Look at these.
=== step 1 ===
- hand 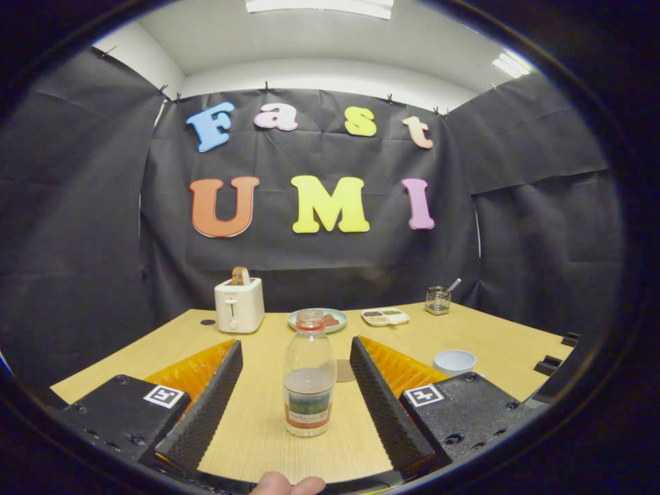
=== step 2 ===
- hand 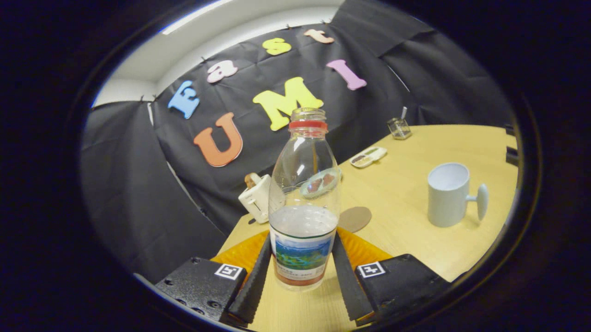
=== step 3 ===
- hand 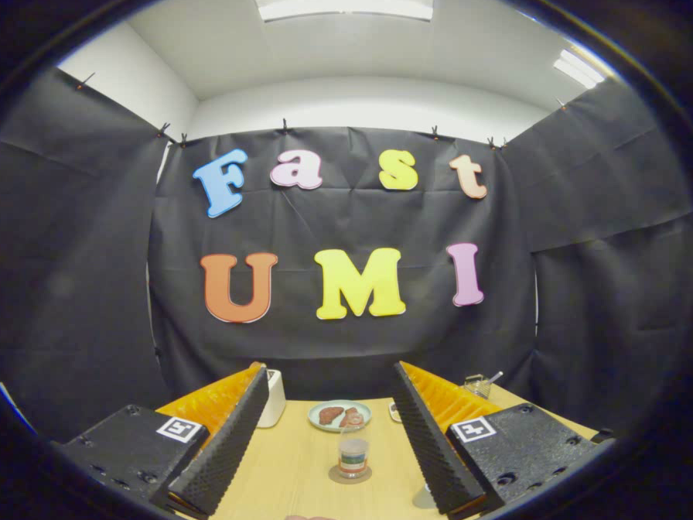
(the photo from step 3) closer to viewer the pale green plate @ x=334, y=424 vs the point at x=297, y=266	The pale green plate @ x=334, y=424.
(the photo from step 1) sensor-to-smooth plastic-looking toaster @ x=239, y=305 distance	0.572 metres.
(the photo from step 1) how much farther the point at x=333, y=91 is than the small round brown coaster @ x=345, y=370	0.694 metres.
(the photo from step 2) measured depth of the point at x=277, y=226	0.102 metres.
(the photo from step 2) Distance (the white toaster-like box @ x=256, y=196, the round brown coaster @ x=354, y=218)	0.344 metres.
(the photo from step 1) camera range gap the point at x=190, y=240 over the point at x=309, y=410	0.621 metres.
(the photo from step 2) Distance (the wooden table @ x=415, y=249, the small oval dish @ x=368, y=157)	0.537 metres.
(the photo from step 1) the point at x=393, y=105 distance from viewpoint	1.177 metres.
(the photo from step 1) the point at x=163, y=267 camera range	0.772 metres.
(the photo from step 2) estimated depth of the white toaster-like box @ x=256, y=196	0.527 metres.
